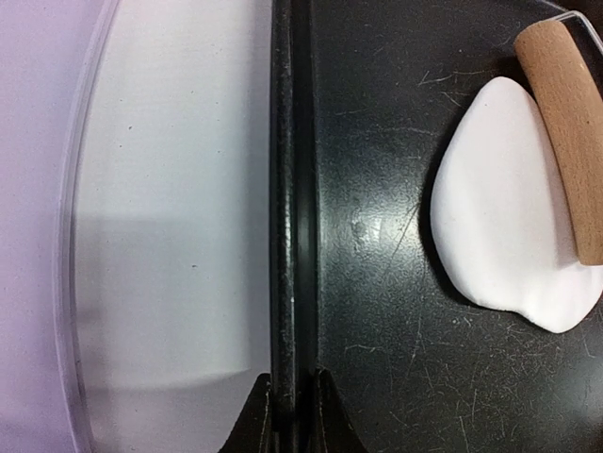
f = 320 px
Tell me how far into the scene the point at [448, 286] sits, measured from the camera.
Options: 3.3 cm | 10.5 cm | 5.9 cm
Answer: 10.5 cm
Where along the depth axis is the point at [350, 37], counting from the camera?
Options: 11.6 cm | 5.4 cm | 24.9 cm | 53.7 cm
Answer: 11.6 cm
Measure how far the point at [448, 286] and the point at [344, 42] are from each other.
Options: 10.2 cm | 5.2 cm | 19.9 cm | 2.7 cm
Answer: 10.2 cm
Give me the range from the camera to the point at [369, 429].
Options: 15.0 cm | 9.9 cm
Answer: 9.9 cm
